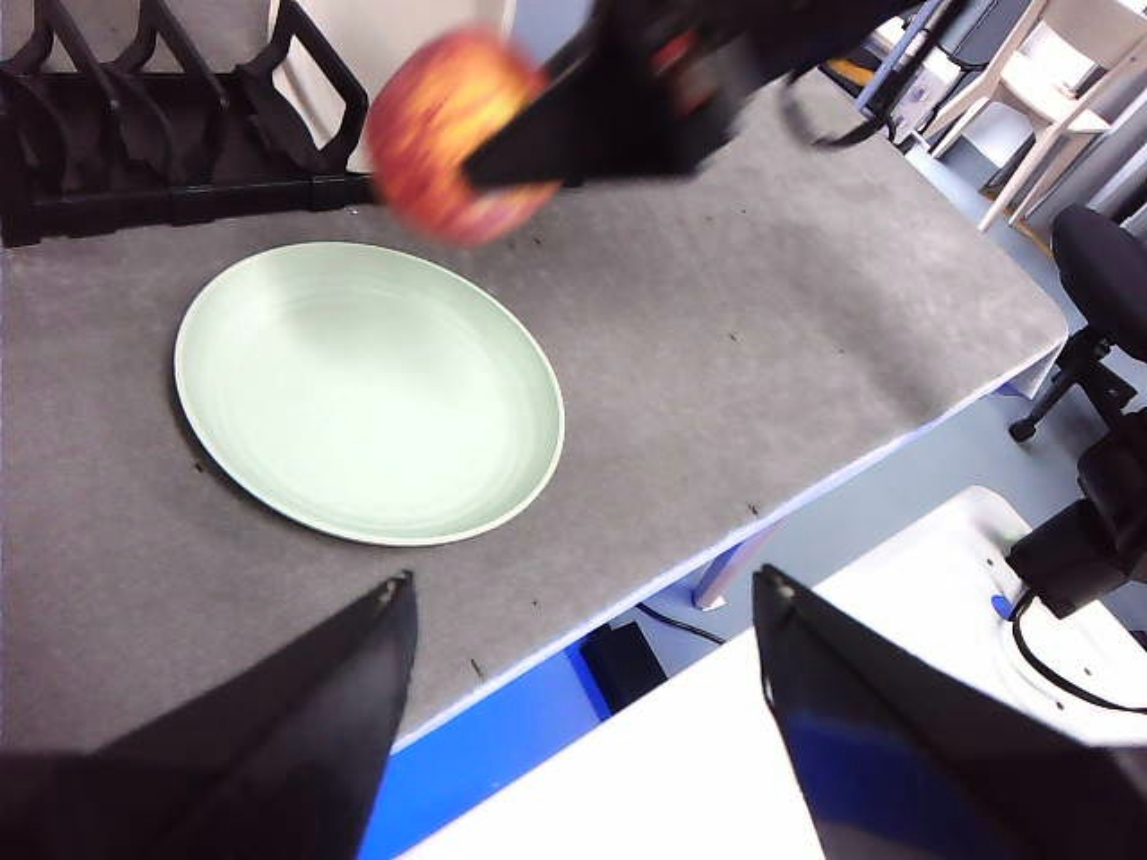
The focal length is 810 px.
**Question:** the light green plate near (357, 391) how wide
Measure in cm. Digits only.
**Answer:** 19.8

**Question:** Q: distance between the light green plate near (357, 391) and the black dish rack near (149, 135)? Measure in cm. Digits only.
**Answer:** 19.4

